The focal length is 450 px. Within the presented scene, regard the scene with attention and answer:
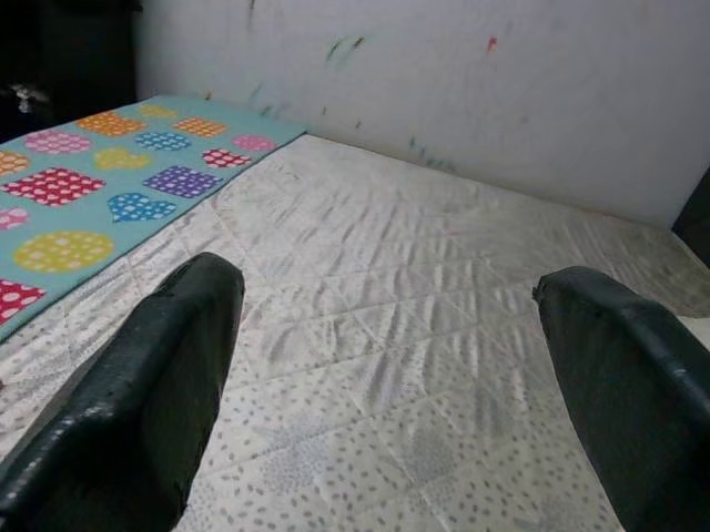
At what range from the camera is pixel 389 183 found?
50.33 inches

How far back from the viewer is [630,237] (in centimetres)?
128.9

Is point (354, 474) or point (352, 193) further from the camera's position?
point (352, 193)

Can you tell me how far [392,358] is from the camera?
2.195 ft

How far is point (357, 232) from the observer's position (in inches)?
38.88

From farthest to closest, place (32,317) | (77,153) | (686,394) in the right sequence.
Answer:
1. (77,153)
2. (32,317)
3. (686,394)

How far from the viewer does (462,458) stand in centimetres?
54.2

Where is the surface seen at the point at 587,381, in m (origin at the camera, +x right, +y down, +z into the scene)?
(0.044, 0.023, 0.085)

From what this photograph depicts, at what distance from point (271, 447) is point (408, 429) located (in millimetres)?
171

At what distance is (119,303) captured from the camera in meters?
0.66

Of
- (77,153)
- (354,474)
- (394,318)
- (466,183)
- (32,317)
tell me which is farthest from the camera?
(466,183)

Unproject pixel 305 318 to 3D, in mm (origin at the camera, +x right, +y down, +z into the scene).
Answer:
(-76, 89, 708)

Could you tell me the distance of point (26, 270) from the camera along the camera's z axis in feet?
2.24

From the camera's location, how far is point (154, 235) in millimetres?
830

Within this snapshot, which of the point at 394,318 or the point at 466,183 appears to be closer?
the point at 394,318

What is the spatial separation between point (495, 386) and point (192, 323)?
0.66 meters

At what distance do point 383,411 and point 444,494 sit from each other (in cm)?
12.2

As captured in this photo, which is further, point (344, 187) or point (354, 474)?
point (344, 187)

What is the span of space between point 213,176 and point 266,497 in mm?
807

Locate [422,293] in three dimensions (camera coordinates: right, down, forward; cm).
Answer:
(12.6, 5.8, 83.3)

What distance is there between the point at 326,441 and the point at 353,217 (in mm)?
605

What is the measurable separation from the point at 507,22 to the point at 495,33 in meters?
0.04

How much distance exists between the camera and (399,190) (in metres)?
1.25
